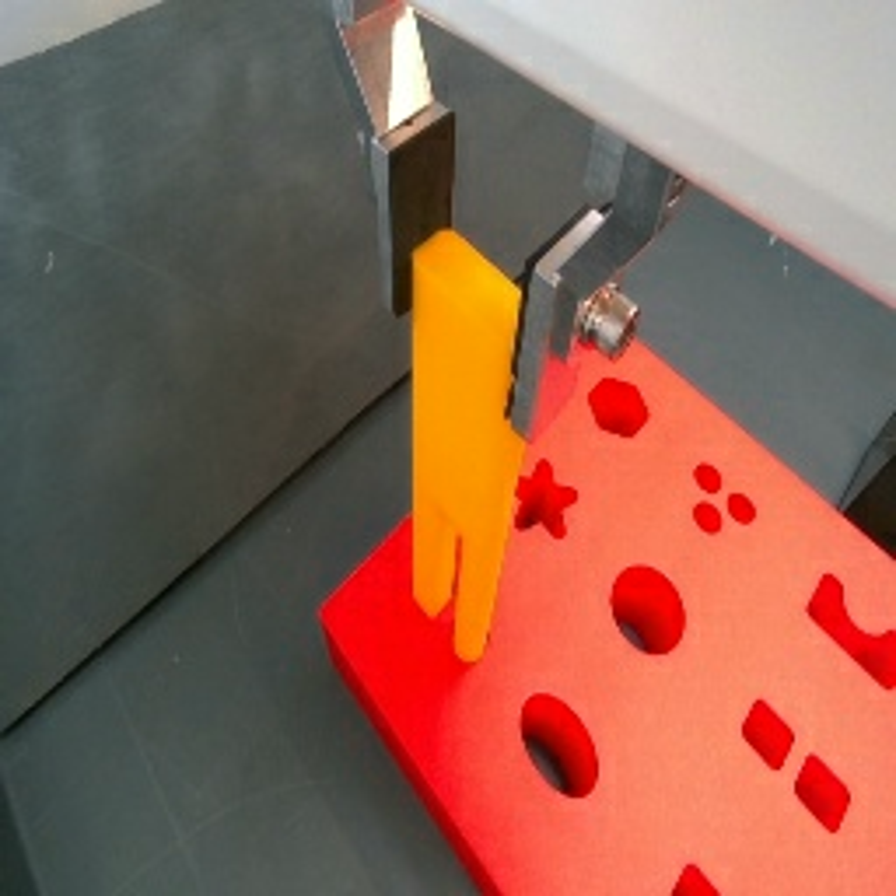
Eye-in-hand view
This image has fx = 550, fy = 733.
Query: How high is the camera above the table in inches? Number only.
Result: 11.7
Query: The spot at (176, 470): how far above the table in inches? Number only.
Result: 1.7
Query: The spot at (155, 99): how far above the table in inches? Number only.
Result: 5.6
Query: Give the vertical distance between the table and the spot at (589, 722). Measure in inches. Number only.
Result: 2.0
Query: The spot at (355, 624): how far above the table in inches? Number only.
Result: 1.9
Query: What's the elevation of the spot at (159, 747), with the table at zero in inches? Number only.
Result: 0.0
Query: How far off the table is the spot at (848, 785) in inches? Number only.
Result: 2.0
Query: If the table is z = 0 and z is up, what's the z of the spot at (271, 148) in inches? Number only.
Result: 4.5
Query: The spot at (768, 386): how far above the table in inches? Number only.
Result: 0.0
